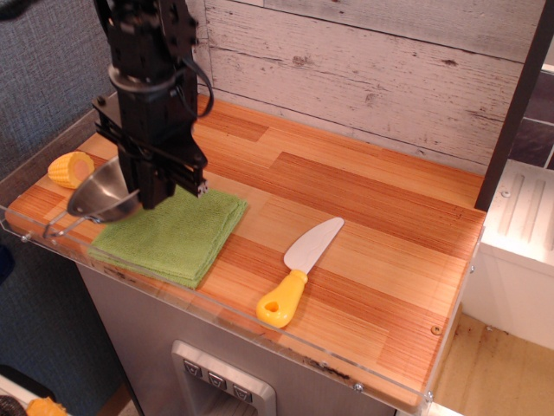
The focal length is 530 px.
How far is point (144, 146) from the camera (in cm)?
34.6
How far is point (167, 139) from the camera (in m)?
0.350
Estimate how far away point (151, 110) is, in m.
0.327
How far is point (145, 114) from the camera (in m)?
0.327
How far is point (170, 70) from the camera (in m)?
0.326
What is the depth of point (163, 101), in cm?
33.1
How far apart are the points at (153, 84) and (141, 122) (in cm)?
3.1
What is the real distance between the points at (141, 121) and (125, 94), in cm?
1.9
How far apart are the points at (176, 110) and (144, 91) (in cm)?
3.8
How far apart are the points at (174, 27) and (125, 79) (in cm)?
4.4
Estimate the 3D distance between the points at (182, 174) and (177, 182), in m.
0.008
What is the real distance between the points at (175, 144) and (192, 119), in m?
0.029
